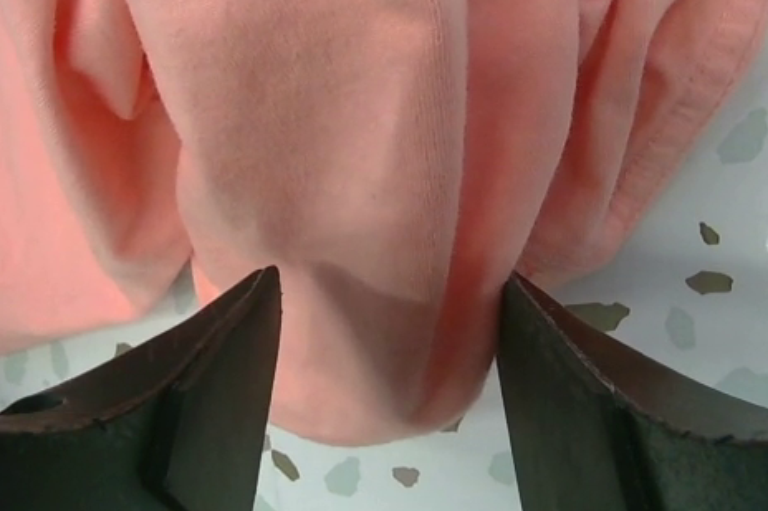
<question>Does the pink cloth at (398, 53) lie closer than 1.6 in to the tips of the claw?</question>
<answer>no</answer>
